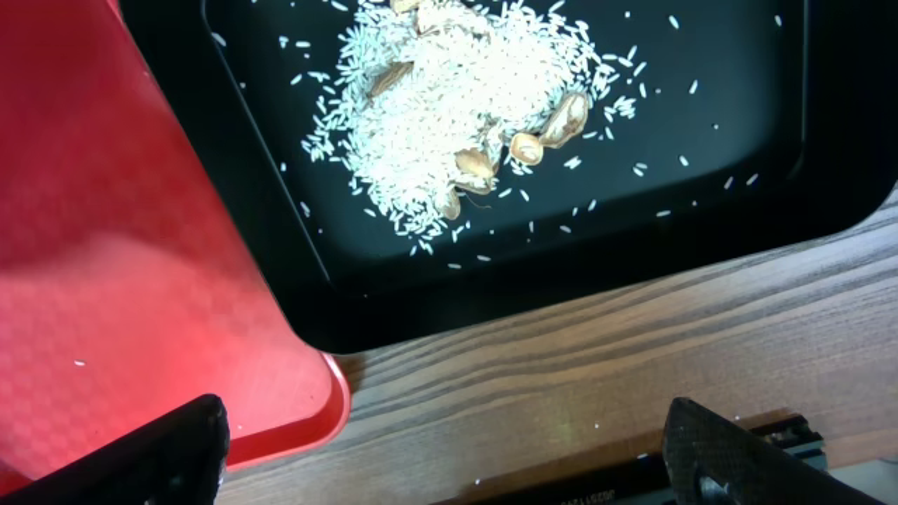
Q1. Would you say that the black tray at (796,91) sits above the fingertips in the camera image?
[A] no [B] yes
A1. B

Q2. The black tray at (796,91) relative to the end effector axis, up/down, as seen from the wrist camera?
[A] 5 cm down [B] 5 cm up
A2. B

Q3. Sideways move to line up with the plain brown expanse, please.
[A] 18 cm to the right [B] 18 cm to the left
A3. A

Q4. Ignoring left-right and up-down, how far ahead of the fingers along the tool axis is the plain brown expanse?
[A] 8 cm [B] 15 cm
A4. B

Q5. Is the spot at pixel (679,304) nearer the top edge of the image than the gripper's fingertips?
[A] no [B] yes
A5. B

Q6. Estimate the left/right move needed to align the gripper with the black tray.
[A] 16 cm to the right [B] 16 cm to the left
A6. A

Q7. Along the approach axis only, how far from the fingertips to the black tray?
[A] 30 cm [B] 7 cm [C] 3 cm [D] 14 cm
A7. D

